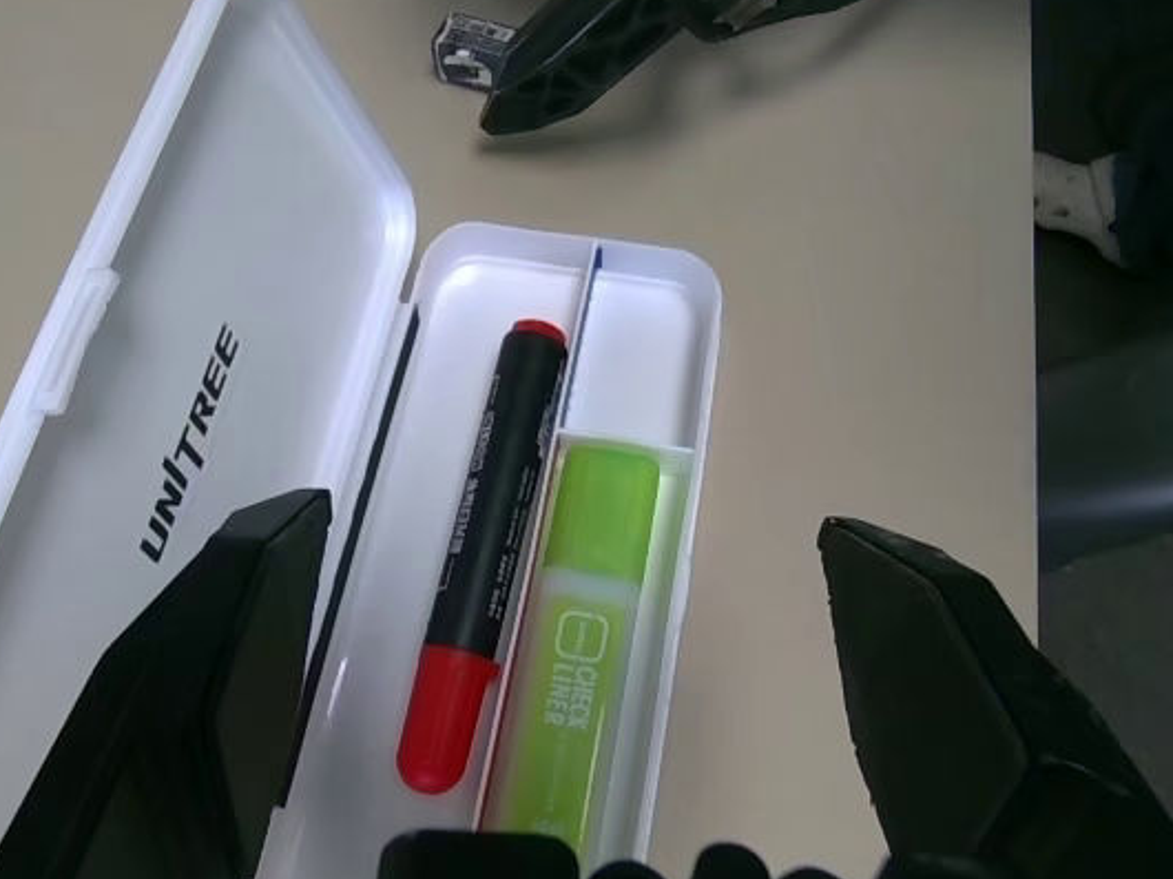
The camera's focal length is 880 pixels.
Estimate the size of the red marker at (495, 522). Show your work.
Real span ~ 12.2 cm
Edge pixels: (427, 791), (546, 321)
Span in pixels = sqrt((546 - 427)**2 + (791 - 321)**2) = 485 px
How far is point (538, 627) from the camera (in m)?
0.206
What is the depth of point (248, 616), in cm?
9.1
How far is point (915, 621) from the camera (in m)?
0.095
